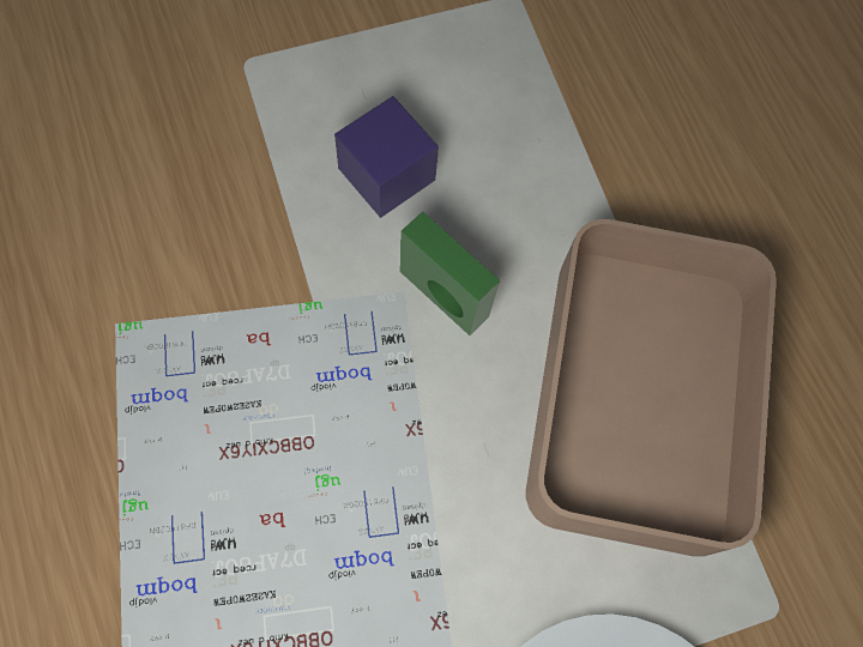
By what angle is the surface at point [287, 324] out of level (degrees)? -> 0
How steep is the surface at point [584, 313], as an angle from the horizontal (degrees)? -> 0
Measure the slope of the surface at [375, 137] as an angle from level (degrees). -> 0
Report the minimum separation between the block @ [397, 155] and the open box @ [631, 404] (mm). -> 118
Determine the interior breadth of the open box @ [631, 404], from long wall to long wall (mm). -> 135
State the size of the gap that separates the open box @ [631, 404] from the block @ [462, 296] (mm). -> 46
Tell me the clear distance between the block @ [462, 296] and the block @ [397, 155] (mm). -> 41
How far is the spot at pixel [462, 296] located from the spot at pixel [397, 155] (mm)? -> 118
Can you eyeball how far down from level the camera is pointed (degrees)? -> 70
